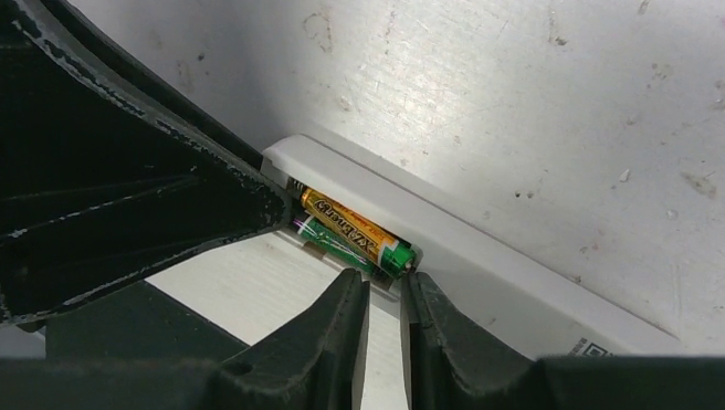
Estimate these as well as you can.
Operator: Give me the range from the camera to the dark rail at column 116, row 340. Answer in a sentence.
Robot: That's 10.5 inches.
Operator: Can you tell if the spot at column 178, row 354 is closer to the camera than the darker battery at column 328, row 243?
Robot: No.
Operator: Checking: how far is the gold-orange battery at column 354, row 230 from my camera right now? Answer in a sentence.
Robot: It's about 6.0 inches away.
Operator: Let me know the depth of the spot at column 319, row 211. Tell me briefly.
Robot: About 6.1 inches.
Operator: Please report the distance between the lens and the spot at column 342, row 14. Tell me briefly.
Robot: 5.9 inches or so.
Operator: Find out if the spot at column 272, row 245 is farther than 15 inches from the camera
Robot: No.
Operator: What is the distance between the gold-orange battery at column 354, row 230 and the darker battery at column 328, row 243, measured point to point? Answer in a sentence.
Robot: It's about 0.5 inches.
